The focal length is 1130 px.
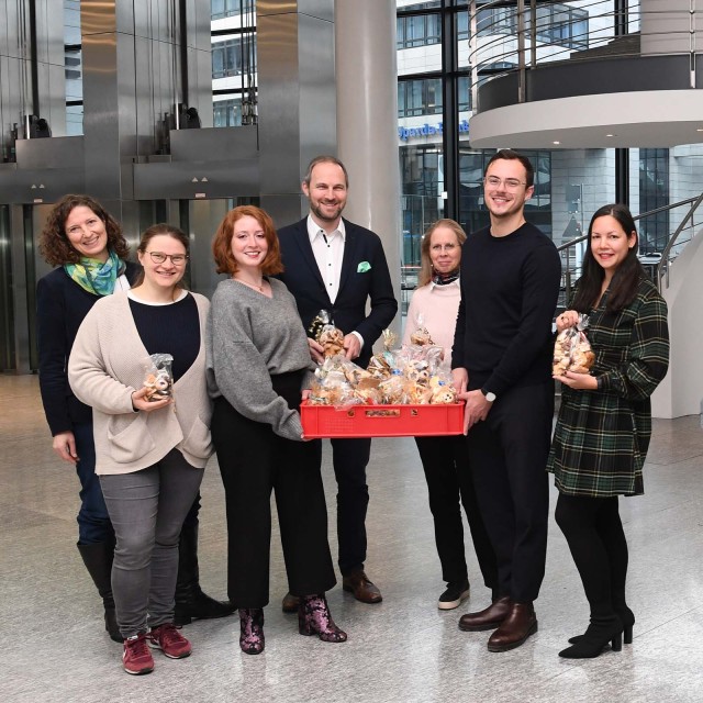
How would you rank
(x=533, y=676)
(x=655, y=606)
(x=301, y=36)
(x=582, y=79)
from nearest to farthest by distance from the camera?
(x=533, y=676), (x=655, y=606), (x=582, y=79), (x=301, y=36)

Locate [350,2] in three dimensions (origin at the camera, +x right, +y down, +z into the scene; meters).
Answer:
(-0.01, -3.71, 12.05)

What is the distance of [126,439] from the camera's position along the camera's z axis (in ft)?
13.5

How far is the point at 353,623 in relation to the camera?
4.74m

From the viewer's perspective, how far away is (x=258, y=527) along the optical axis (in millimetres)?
4379

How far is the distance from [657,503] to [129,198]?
9239 millimetres

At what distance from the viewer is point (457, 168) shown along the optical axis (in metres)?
15.3

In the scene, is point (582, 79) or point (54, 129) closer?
point (582, 79)

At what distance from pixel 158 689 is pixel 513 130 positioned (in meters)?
6.86

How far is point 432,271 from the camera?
16.7ft

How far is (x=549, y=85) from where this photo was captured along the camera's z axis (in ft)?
31.4

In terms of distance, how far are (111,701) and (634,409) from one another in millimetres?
2136

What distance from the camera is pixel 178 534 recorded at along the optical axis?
4.35 m

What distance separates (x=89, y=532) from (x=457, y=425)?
160 cm

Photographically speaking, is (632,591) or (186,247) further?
(632,591)

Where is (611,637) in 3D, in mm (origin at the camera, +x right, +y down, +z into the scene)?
(986, 1086, 4297)

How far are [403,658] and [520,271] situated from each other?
154cm

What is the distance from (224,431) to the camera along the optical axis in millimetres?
4277

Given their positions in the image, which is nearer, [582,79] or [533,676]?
[533,676]

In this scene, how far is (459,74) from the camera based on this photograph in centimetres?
1506

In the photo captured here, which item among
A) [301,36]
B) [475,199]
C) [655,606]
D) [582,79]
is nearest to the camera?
[655,606]

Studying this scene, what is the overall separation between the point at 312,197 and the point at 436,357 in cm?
87

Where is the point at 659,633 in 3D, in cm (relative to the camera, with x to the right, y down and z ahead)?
(123, 113, 454)
